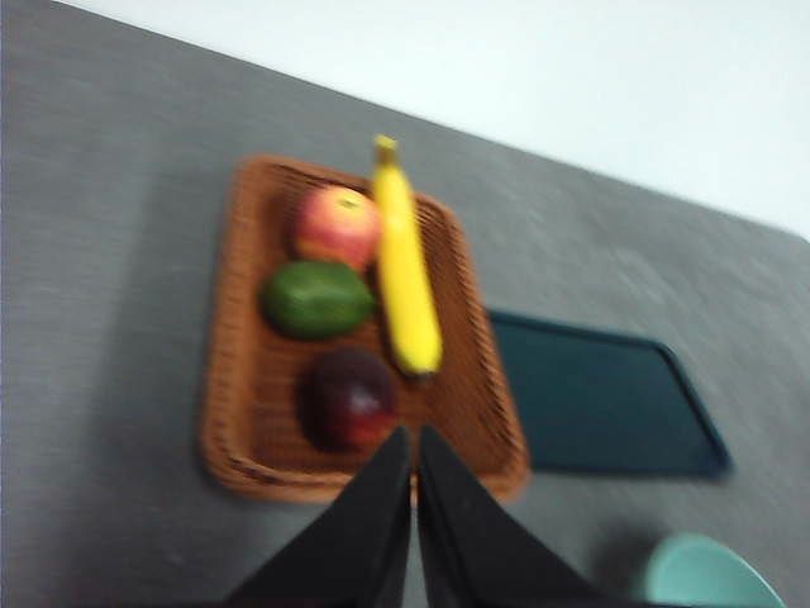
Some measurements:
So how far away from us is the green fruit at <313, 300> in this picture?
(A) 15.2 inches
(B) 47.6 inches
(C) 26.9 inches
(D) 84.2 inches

(A) 15.2 inches

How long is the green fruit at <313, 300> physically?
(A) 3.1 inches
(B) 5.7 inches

(A) 3.1 inches

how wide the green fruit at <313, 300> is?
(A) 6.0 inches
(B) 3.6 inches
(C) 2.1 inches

(C) 2.1 inches

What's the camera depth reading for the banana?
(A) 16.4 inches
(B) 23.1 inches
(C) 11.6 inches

(A) 16.4 inches

